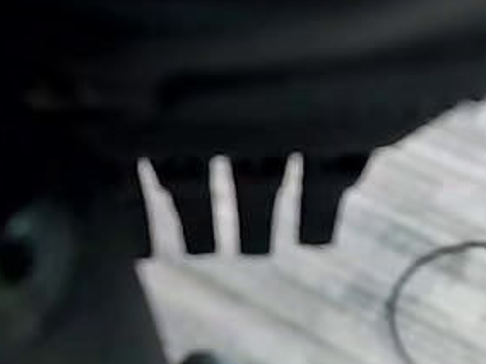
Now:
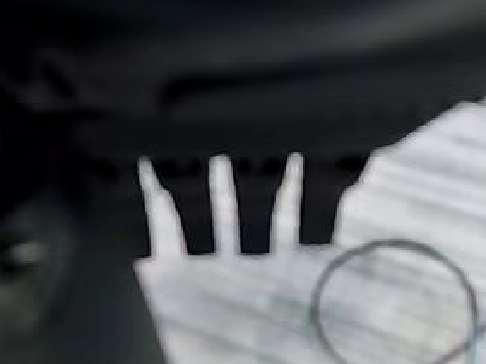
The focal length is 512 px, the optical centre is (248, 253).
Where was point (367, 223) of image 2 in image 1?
[464, 220]
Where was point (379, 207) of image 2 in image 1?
[480, 205]
